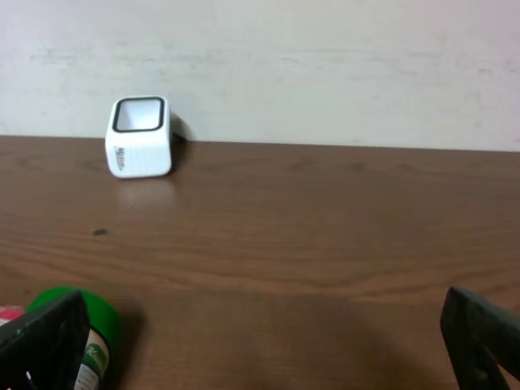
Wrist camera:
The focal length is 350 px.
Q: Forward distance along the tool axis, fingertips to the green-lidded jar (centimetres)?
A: 11
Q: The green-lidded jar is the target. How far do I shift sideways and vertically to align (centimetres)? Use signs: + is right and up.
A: -11, -12
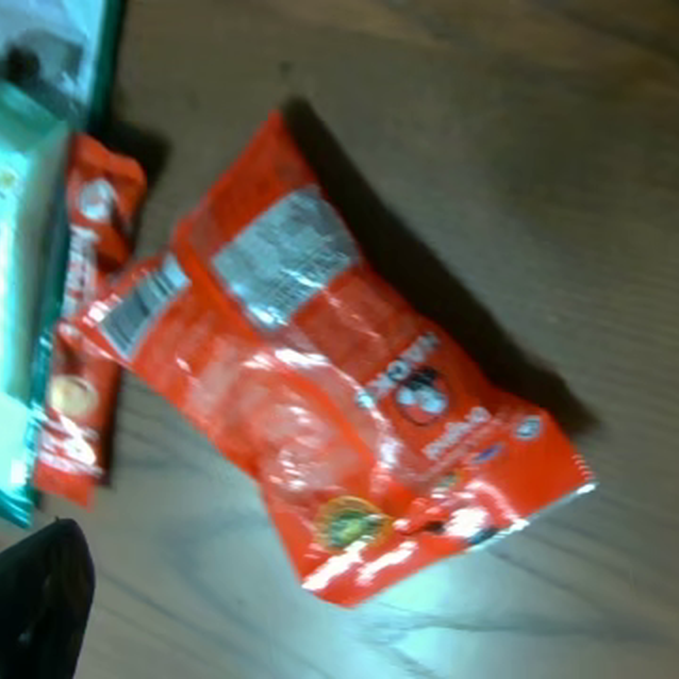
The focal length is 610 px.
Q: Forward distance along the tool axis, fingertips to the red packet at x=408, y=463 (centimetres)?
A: 9
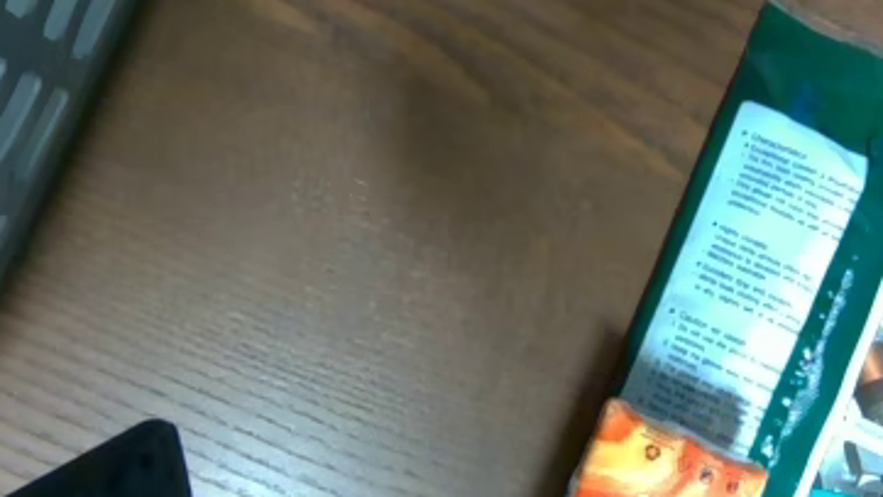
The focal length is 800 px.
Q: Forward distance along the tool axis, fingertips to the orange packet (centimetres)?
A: 10
